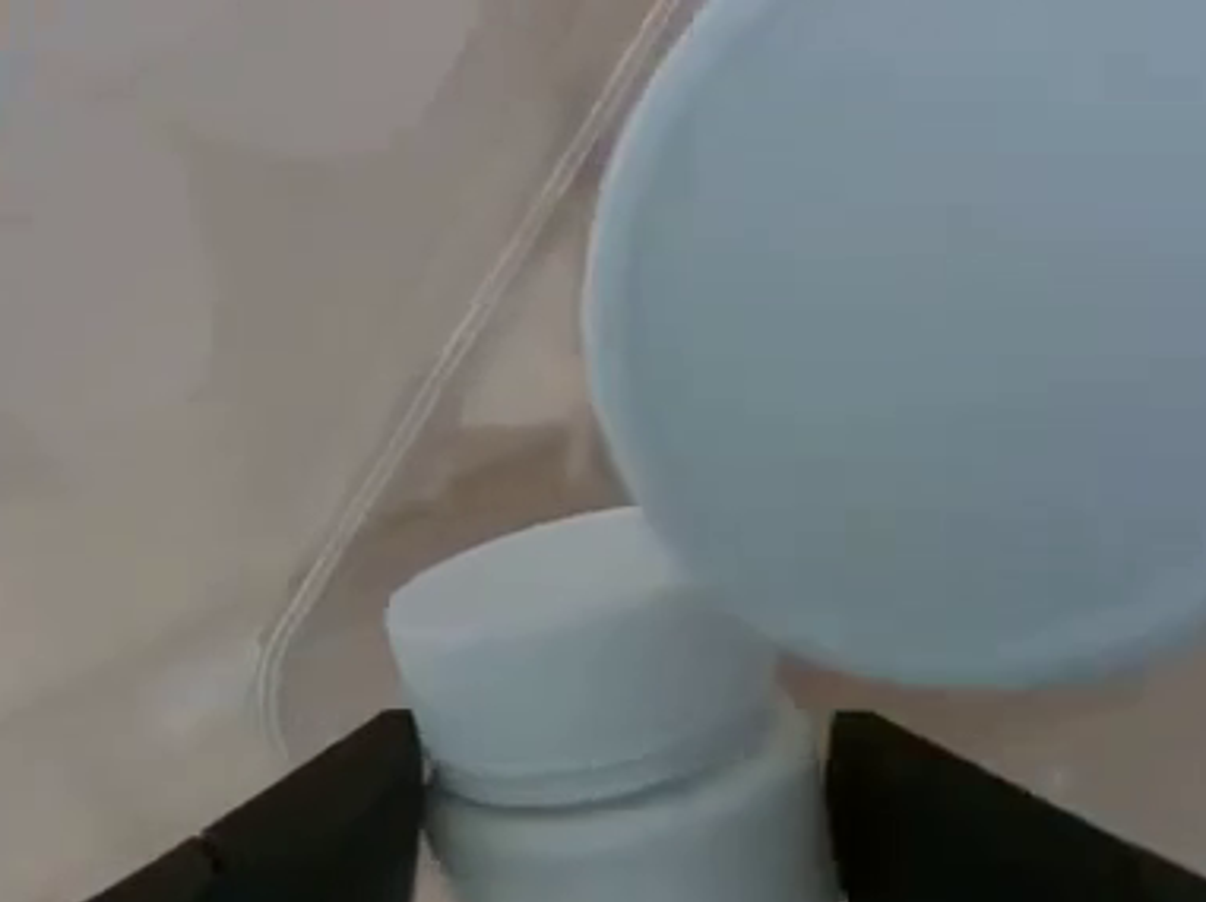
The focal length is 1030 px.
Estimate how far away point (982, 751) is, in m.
0.127
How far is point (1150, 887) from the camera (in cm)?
6.6
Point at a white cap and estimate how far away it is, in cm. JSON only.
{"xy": [593, 685], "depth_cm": 9.2}
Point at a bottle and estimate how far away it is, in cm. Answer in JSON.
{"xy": [628, 827], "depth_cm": 9.3}
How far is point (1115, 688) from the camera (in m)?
0.122
